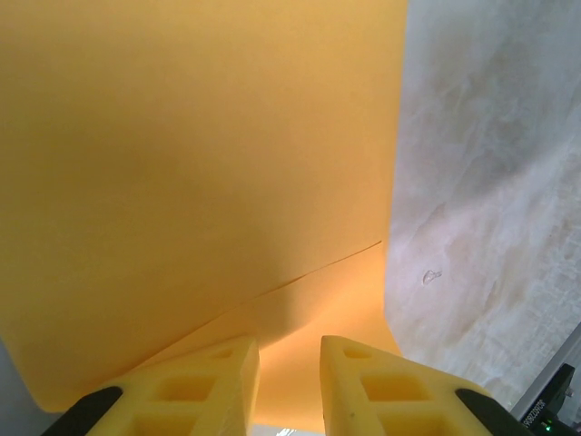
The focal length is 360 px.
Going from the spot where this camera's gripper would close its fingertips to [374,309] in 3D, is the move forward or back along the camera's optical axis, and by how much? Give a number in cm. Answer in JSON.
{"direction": "forward", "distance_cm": 2.6}

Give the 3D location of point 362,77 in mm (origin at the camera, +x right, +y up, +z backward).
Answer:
(19, 35, -86)

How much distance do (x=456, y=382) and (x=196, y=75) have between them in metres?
0.07

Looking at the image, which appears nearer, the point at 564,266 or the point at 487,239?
the point at 487,239

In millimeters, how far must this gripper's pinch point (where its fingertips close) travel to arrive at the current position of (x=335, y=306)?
20

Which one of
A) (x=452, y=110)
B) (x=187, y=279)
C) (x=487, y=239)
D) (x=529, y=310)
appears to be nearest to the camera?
(x=187, y=279)

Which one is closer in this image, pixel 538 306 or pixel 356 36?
pixel 356 36

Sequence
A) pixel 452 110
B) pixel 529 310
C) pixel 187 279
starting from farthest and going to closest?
pixel 529 310 → pixel 452 110 → pixel 187 279

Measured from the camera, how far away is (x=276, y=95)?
7.3 cm

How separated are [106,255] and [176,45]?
37 millimetres

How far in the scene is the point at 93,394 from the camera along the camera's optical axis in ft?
0.20

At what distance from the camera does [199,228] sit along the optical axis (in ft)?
0.23

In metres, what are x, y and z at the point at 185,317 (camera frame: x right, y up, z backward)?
(-0.021, -0.020, -0.075)

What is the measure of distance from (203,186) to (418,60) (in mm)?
72

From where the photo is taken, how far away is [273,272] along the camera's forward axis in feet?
0.28

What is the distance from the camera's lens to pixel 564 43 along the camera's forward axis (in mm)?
153

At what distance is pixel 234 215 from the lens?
2.95 inches

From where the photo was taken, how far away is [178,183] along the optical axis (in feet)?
0.22

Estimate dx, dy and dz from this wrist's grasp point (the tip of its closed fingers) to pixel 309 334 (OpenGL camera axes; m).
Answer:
(0.006, 0.002, -0.008)

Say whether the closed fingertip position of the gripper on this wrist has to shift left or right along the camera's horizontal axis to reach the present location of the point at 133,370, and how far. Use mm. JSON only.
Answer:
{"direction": "left", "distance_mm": 32}

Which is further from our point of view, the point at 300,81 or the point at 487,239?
the point at 487,239

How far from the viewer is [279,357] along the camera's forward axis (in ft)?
0.32

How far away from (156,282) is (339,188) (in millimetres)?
50

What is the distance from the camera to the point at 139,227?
6.4cm

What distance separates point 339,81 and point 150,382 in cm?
7.4

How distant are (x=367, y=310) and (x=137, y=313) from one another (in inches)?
2.96

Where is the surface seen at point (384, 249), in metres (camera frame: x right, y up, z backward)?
(0.032, -0.009, -0.115)
